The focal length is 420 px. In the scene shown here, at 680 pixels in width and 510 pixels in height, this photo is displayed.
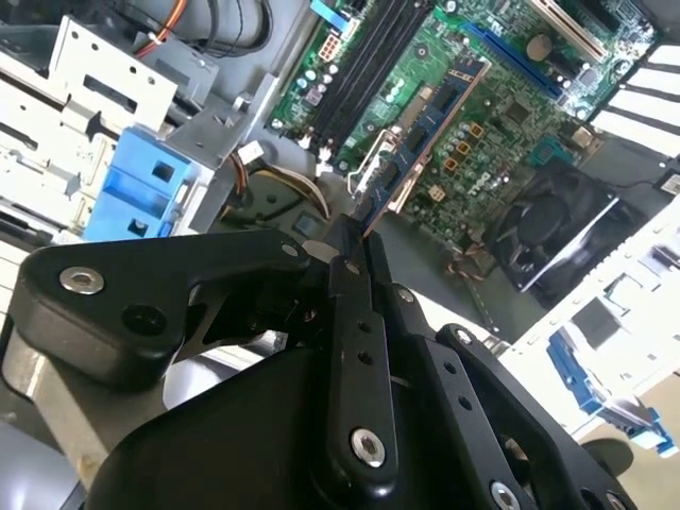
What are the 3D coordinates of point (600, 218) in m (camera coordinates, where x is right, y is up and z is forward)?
(0.176, 0.024, 0.281)

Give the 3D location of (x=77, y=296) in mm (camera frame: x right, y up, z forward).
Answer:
(-41, -7, 66)

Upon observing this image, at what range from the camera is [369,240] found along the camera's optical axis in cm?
14.8

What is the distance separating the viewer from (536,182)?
1.162 ft

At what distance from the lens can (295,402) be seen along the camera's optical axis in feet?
0.24

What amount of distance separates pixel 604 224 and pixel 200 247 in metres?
0.29

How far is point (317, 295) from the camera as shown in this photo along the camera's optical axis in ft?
0.36

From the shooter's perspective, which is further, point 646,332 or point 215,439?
point 646,332

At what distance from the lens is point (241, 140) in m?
0.38

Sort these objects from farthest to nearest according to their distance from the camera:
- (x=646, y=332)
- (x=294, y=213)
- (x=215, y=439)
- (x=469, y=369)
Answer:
(x=646, y=332) > (x=294, y=213) > (x=469, y=369) > (x=215, y=439)

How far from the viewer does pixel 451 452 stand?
0.07 meters

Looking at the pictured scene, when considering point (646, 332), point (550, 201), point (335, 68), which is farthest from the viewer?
point (646, 332)

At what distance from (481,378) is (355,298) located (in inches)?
1.44

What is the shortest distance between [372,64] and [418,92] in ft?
0.15

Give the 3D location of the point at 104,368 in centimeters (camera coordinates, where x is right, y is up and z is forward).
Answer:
(-3.6, -1.8, 6.4)

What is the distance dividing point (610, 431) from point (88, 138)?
2471 mm

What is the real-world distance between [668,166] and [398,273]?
0.20 meters

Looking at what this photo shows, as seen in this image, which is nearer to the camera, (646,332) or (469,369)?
(469,369)

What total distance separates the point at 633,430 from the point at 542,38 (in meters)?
0.37

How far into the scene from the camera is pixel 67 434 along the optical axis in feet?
0.21

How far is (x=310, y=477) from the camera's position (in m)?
0.06

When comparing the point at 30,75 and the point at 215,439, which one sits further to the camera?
the point at 30,75

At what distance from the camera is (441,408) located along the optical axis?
77 mm
